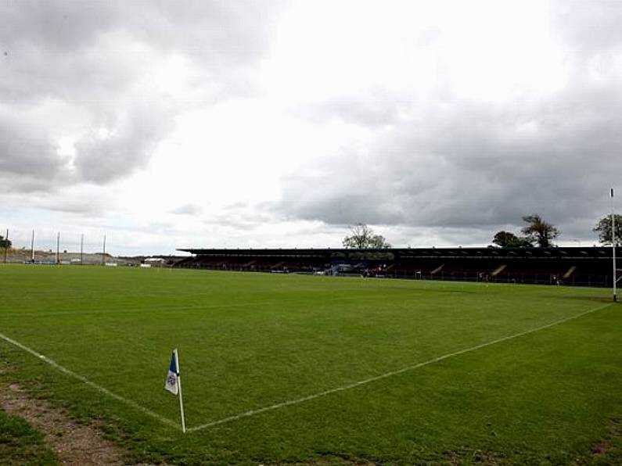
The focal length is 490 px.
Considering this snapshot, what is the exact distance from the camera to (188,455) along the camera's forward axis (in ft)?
19.4

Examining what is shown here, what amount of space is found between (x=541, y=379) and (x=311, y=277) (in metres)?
66.6

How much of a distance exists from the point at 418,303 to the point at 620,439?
72.2ft

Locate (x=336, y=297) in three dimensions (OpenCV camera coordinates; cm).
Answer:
(164, 422, 3206)

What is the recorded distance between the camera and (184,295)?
94.5ft

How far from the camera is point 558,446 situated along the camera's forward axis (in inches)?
259

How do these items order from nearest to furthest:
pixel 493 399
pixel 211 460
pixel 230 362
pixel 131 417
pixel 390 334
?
pixel 211 460
pixel 131 417
pixel 493 399
pixel 230 362
pixel 390 334

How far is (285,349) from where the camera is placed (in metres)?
12.6

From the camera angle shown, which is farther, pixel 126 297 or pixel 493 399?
pixel 126 297

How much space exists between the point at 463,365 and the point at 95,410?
785cm

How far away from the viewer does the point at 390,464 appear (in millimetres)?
5867

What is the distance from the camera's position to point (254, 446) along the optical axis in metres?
6.22

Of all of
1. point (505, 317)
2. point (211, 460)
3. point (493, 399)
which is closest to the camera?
point (211, 460)

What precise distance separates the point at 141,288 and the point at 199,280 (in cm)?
1651

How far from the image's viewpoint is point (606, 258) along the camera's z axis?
76250 millimetres

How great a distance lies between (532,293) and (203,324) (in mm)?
35861

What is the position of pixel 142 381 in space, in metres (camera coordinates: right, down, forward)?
(-3.13, 2.76, 9.13)

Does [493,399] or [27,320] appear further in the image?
[27,320]

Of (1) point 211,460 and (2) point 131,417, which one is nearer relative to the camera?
(1) point 211,460

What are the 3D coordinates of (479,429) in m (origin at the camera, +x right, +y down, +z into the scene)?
(2.45, 2.85, 7.10)

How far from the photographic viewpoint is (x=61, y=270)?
224ft

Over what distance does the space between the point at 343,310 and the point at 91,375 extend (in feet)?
50.1

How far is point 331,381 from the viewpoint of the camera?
374 inches
